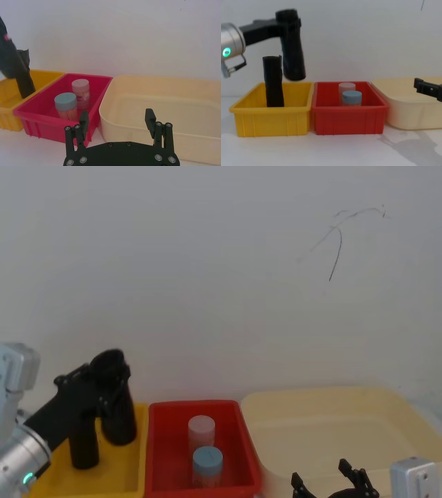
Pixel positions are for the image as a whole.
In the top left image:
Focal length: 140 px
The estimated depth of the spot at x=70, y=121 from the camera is 261 millimeters.
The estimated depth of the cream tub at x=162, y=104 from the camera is 432 millimeters.
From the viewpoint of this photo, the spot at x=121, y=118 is 376 millimeters away.
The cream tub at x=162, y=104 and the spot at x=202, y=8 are 298 millimeters apart.
